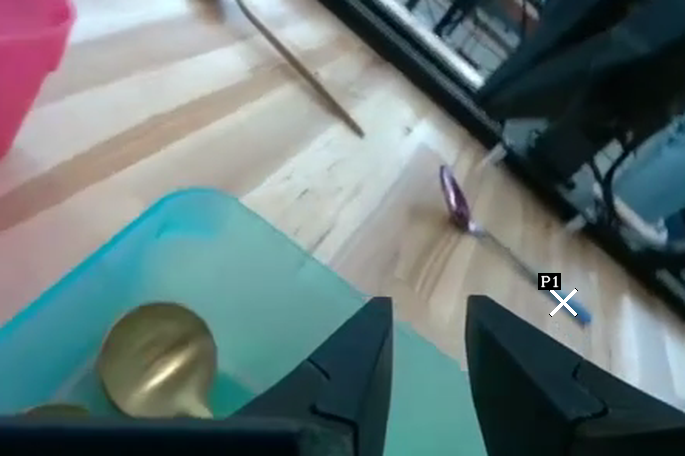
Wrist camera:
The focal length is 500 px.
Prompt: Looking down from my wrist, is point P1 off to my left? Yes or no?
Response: No.

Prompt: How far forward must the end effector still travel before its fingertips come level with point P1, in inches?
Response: 10.2 inches.

